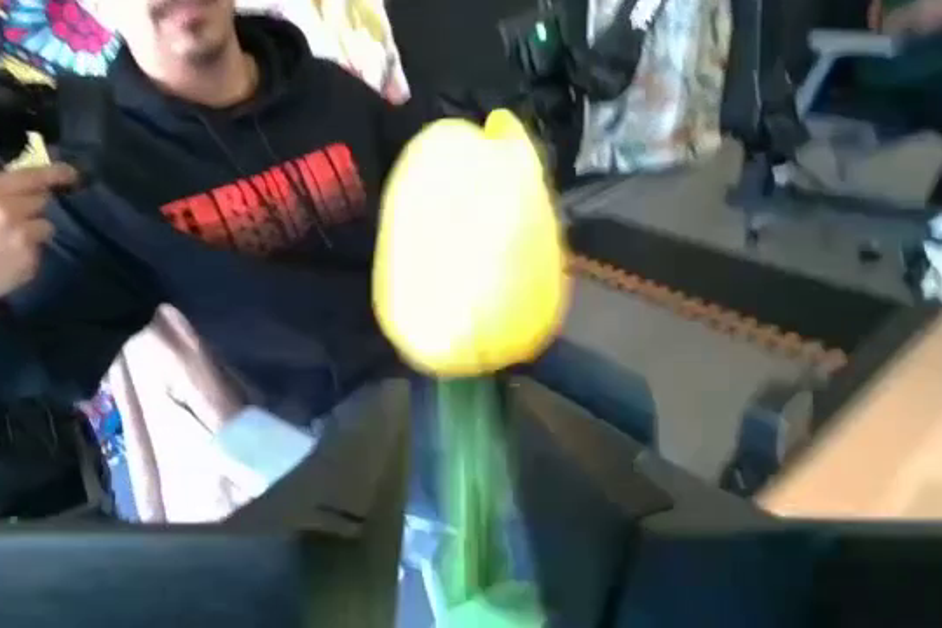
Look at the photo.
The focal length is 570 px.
[request] To point directly at the yellow flower seen at (471, 245), which way does the arm need to shift in the wrist camera view, upward or downward?
[reply] up
[request] Along the gripper's forward direction, how far do the fingertips have left to the yellow flower seen at (471, 245) (millimeters)? A rough figure will do. Number only.
[reply] 11
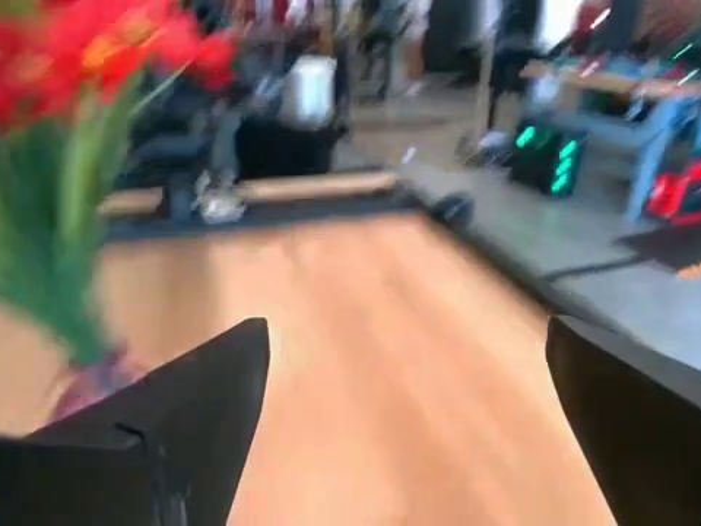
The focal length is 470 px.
[request] To point directly at the red flowers seen at (40, 73), which way does the arm need to shift in the wrist camera view, upward or downward?
[reply] up
[request] Along the gripper's forward direction, how far do the fingertips have left to the red flowers seen at (40, 73) (millimeters)? A rough figure will do. Number only.
[reply] 72
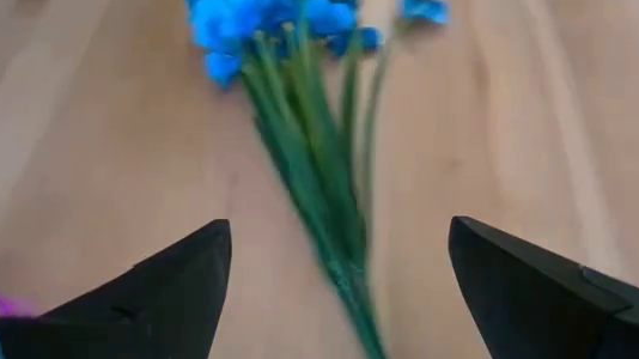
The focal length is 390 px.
[request] To point directly at the blue sprig seen at (299, 103), which way does the arm need to shift in the wrist camera view, upward or downward?
[reply] up
[request] Along the gripper's forward direction, how far do the fingertips have left to the blue sprig seen at (299, 103) (millimeters)? A rough figure will do. Number only.
[reply] 115
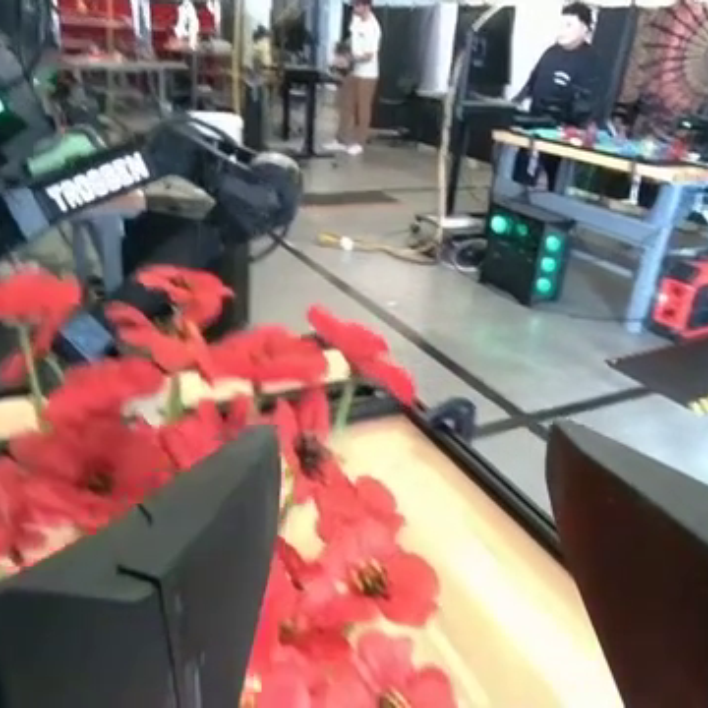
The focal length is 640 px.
[request] Along the gripper's forward direction, how far do the fingertips have left to the red flowers seen at (211, 425) (millimeters)? A rough figure will do. Number only.
[reply] 54
